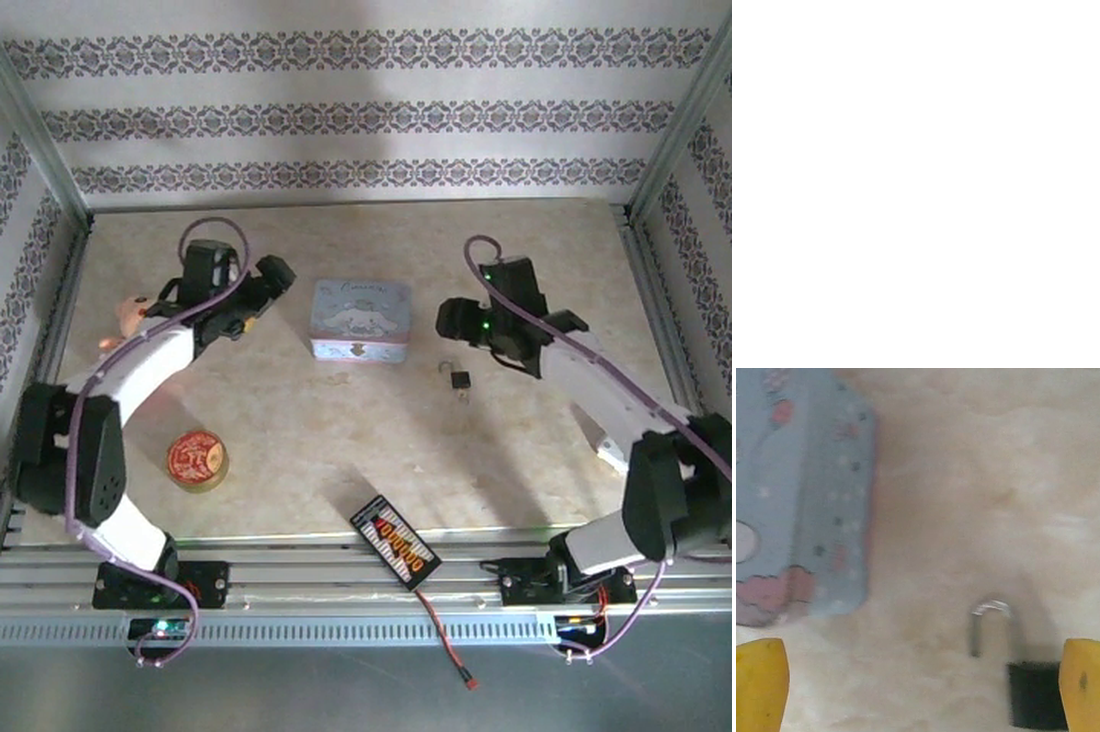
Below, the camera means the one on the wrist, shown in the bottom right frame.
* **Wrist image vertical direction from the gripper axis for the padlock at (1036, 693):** Down.
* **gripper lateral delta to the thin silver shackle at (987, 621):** Right by 34 millimeters.
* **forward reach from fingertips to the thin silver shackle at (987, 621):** 103 millimeters.
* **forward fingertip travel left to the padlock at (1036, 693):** 68 millimeters.
